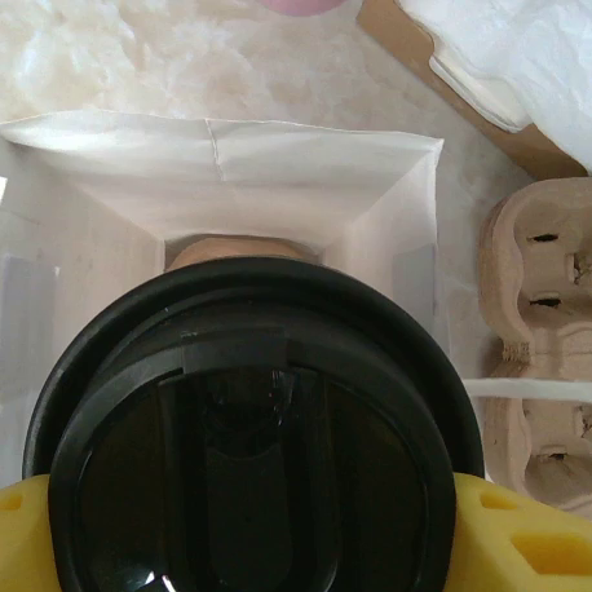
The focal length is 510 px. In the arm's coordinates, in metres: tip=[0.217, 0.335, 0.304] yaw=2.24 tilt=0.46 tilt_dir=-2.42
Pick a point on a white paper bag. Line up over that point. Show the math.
White paper bag: pixel (210, 162)
Where the gripper would land: (251, 507)
Gap right in the picture ≈ -0.015 m
Gap up in the picture ≈ 0.083 m
Picture right, in the arm's axes = (cos(yaw), sin(yaw)) = (cos(2.24), sin(2.24)) = (-0.620, 0.784)
Picture up, in the arm's axes = (-sin(yaw), cos(yaw)) = (-0.784, -0.620)
Move = gap right × picture right + gap up × picture up = -0.015 × (-0.620, 0.784) + 0.083 × (-0.784, -0.620) = (-0.056, -0.063) m
Target = tip + move = (0.217, 0.335) + (-0.056, -0.063) = (0.161, 0.272) m
Distance to move = √((-0.056)² + (-0.063)²) = 0.084 m
Lined up before moving (within 0.02 m)? 0.084 ≥ 0.02, so no
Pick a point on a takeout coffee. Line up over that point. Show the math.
Takeout coffee: pixel (255, 440)
Where the gripper would land: (251, 507)
Gap right in the picture ≈ 0.000 m
Gap up in the picture ≈ 0.015 m
Picture right, in the arm's axes = (cos(yaw), sin(yaw)) = (cos(2.24), sin(2.24)) = (-0.620, 0.784)
Picture up, in the arm's axes = (-sin(yaw), cos(yaw)) = (-0.784, -0.620)
Move = gap right × picture right + gap up × picture up = 0.000 × (-0.620, 0.784) + 0.015 × (-0.784, -0.620) = (-0.012, -0.009) m
Target = tip + move = (0.217, 0.335) + (-0.012, -0.009) = (0.205, 0.326) m
Distance to move = √((-0.012)² + (-0.009)²) = 0.015 m
Lined up before moving (within 0.02 m)? 0.015 < 0.02, so yes
